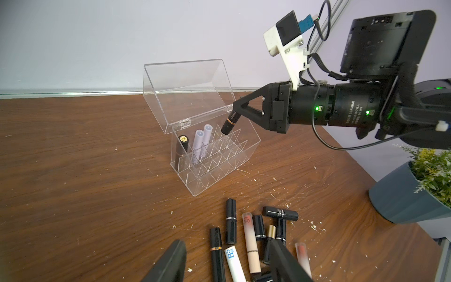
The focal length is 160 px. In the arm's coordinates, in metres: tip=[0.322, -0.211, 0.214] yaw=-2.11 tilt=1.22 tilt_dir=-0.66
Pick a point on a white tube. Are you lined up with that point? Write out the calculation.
White tube: pixel (234, 262)
Spot straight below the gripper: (186, 281)
Offset right in the image ≈ 0.068 m
Offset up in the image ≈ 0.022 m
Image right, in the arm's axes = (cos(yaw), sin(yaw)) = (cos(-2.11), sin(-2.11)) = (-0.513, -0.858)
Image up, in the arm's axes = (-sin(yaw), cos(yaw)) = (0.858, -0.513)
Move = offset right * image right + offset up * image up = 0.068 * (-0.513, -0.858) + 0.022 * (0.858, -0.513) = (-0.016, -0.070) m
Goal = tip + move = (0.322, -0.211) + (-0.016, -0.070) = (0.306, -0.281) m
Length of the move = sqrt((-0.016)^2 + (-0.070)^2) = 0.072 m
Lined up (within 0.02 m)? 0.072 >= 0.02, so no
